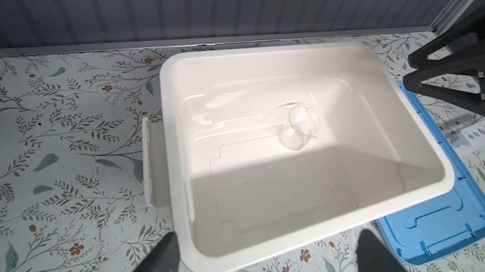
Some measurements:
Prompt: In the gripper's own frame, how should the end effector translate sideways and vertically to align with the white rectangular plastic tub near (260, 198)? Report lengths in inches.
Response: left: 0.3 and down: 9.2

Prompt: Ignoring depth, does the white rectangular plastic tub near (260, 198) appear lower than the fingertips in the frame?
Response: no

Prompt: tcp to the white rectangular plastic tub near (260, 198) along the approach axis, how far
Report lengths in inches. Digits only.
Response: 9.6

